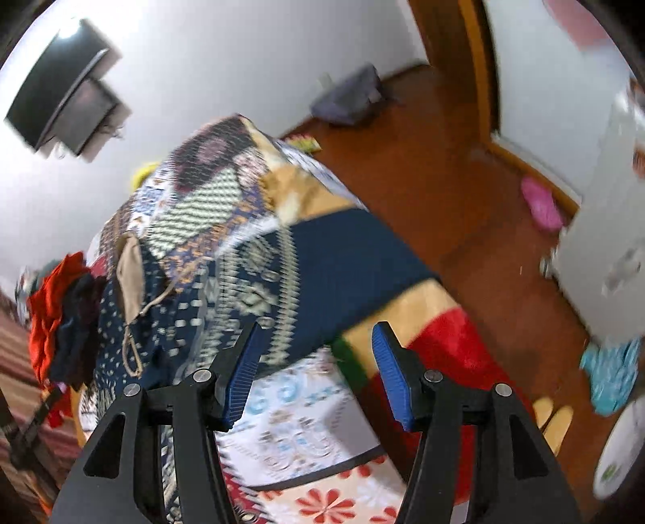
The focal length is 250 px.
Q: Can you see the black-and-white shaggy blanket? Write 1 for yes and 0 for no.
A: 0
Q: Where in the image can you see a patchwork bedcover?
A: [298, 423]
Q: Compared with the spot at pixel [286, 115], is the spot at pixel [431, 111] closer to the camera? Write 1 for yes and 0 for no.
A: 1
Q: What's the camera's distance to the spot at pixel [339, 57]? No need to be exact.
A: 115 centimetres
